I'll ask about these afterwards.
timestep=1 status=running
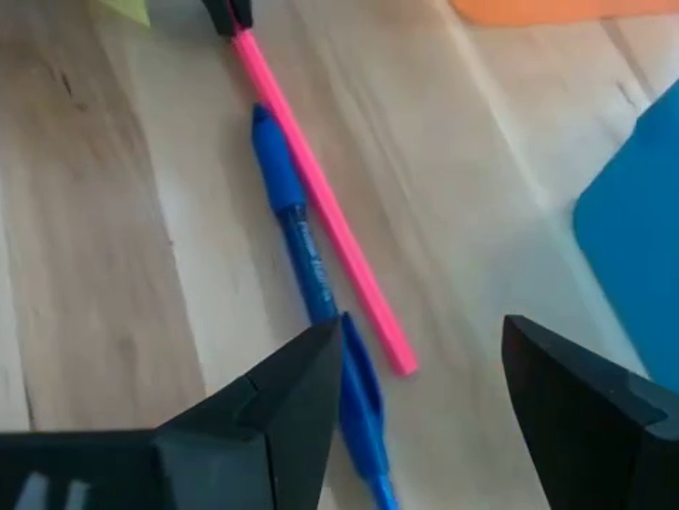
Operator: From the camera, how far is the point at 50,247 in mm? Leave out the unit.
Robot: 146
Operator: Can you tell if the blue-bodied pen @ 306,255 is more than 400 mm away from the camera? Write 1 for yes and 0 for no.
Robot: 0
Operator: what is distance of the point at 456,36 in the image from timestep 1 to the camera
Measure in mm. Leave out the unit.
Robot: 204
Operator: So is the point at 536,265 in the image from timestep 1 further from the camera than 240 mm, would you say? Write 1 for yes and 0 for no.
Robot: 0
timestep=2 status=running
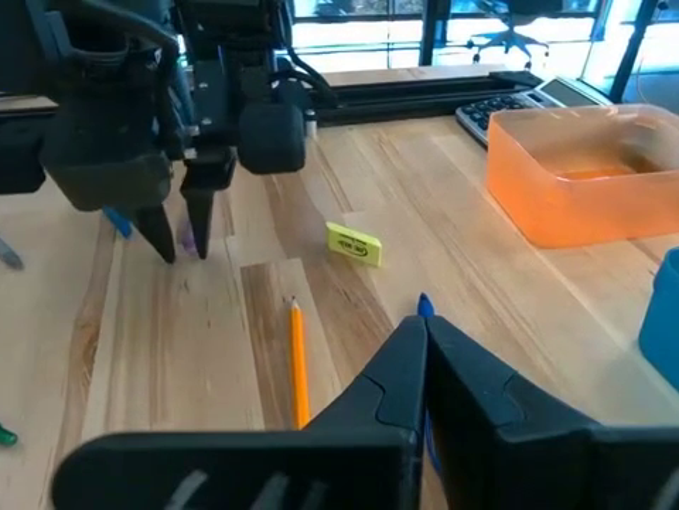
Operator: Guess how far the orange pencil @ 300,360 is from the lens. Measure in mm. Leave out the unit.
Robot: 268
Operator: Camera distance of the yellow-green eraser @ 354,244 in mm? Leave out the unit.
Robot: 341
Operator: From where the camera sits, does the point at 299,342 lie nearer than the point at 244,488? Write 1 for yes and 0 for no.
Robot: 0
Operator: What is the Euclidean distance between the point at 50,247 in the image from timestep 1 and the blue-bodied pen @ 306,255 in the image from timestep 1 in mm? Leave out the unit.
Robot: 76
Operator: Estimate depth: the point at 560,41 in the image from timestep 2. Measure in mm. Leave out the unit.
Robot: 3370
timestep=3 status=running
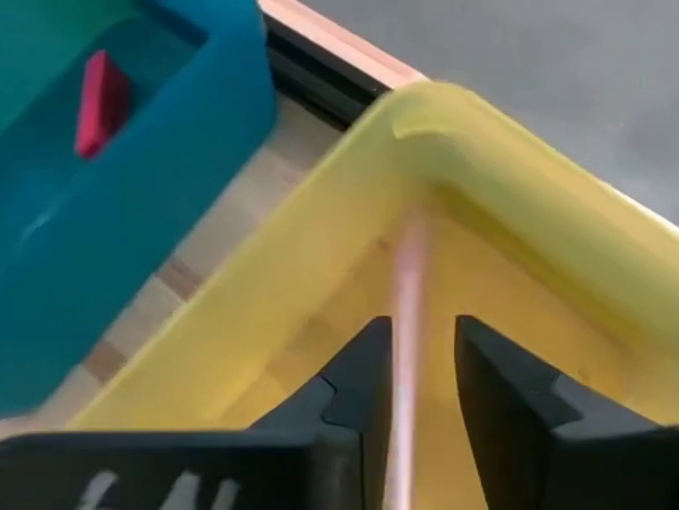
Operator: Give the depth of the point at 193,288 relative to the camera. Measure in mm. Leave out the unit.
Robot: 195
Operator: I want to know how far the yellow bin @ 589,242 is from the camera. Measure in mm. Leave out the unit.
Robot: 132
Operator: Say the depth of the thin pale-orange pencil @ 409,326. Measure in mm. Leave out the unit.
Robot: 176
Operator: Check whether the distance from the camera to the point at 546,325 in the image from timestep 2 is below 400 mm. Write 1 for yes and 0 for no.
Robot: 1
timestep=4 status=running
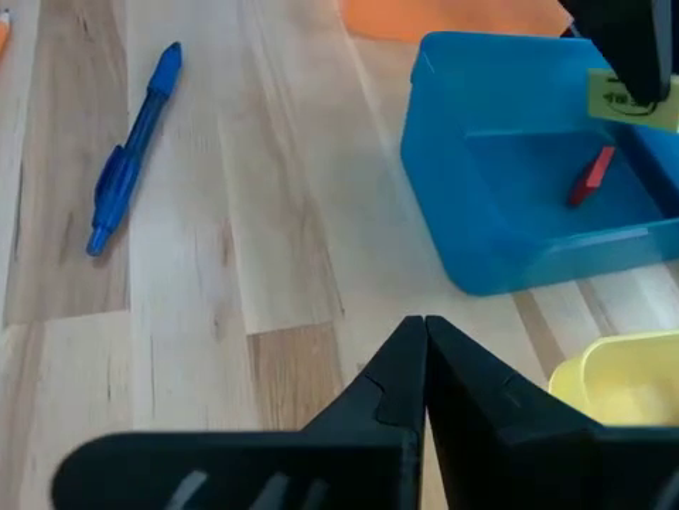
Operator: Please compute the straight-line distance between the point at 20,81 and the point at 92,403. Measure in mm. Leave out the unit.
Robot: 173
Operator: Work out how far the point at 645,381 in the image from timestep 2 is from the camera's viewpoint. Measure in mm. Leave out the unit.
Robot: 255
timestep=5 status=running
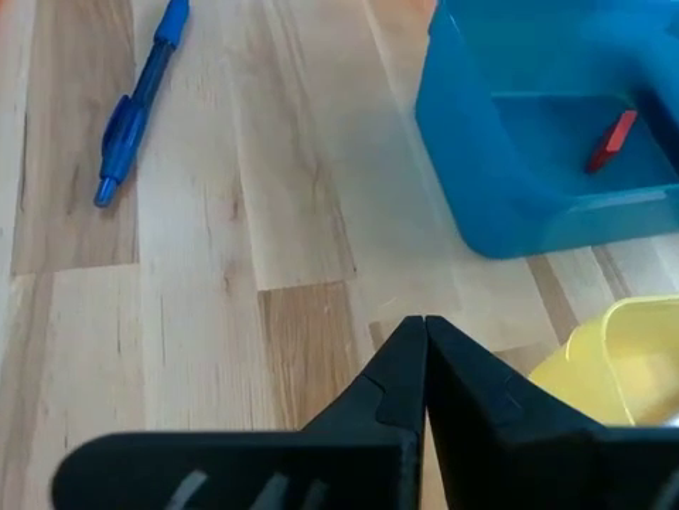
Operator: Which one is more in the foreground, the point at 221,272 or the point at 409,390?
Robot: point at 409,390
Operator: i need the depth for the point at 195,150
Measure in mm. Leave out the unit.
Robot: 222
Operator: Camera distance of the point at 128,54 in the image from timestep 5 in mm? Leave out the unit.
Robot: 242
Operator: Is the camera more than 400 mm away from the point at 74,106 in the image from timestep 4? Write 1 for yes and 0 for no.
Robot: 0
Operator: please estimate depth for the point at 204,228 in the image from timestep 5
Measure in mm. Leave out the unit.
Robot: 204
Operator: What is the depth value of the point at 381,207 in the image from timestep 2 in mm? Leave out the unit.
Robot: 400
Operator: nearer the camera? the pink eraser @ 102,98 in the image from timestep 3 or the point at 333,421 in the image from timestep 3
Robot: point at 333,421 in the image from timestep 3
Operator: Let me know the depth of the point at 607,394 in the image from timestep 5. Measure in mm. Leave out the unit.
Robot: 133
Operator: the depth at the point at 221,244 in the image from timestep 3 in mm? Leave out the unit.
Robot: 198
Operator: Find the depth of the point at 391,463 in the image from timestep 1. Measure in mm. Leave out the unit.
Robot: 135
